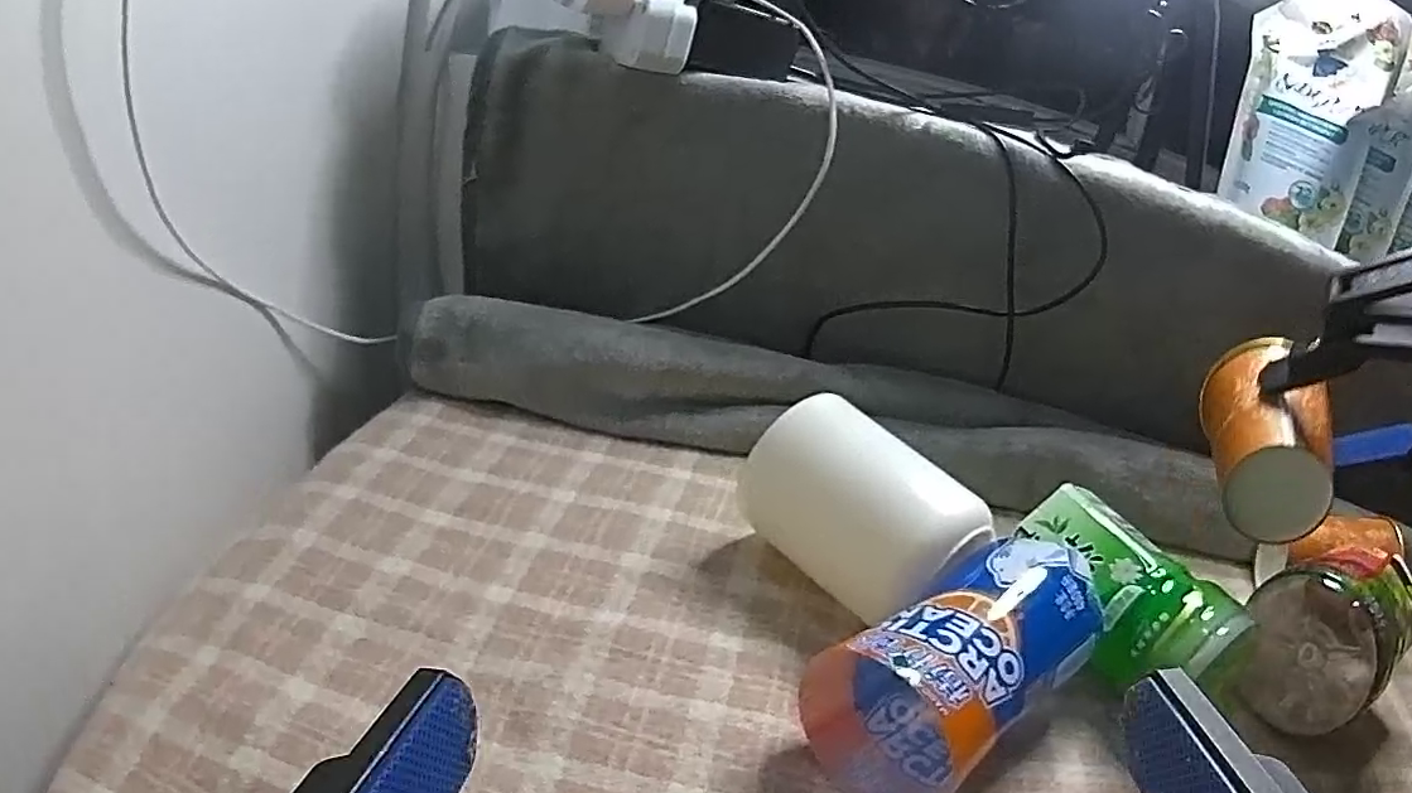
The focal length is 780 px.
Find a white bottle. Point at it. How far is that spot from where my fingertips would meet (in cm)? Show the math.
Where the fingertips would meet: at (801, 653), depth ≈ 13.1 cm
White bottle: at (832, 491), depth ≈ 31.2 cm
Ahead = object depth - fingertip depth = 31.2 - 13.1 = 18.1 cm
Right of the fingertips ≈ 1.2 cm
Down from the fingertips ≈ -1.9 cm
Total distance = sqrt(ahead^2 + right^2 + down^2) = sqrt(18.1^2 + 1.2^2 + (-1.9)^2) = 18.2 cm
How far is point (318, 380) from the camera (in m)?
0.39
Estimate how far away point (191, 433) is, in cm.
28.5
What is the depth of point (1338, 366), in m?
0.25
